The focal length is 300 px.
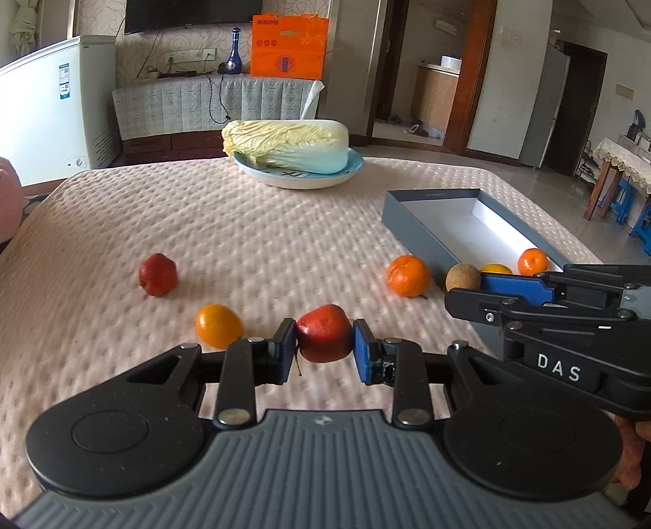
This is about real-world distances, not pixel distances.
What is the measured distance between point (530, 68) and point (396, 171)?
2.951 metres

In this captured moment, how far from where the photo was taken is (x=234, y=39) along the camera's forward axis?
1.470 m

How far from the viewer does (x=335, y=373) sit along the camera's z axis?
0.203 meters

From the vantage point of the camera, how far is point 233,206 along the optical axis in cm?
37.1

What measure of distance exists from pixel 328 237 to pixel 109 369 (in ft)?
0.841

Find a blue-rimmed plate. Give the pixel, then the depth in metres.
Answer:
(301, 179), 0.397 metres

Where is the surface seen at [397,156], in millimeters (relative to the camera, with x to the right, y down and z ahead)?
(571, -776, 2251)

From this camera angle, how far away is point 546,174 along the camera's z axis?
9.475 ft

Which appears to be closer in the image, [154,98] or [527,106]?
[154,98]

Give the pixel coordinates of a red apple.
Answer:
(324, 333)

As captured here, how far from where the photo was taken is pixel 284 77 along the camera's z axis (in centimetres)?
149.9

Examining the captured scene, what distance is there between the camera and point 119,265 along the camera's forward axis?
0.257 m

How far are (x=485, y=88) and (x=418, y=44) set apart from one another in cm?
125.4

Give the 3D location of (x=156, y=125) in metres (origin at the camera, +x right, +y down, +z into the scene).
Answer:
(-0.978, -0.752, 1.453)

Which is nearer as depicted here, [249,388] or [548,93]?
[249,388]

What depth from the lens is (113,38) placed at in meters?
1.180

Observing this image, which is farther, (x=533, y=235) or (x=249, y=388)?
(x=533, y=235)

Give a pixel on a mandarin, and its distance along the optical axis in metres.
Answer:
[408, 276], 0.260 metres

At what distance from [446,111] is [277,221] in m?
3.109

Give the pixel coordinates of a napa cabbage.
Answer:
(287, 145)

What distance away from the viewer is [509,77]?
2096 mm
